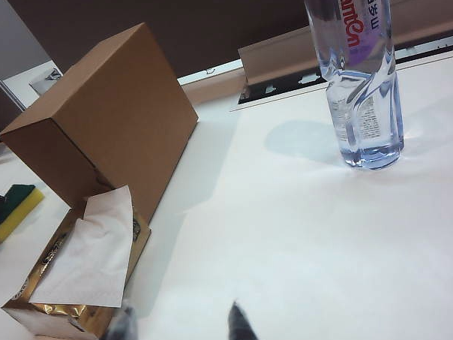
For someone facing the lens head-on, which arm, right or left, could reach the box at (113, 124) without crossing their body?

right

For someone behind the camera facing the same way, is the box at (113, 124) on their right-hand side?

no

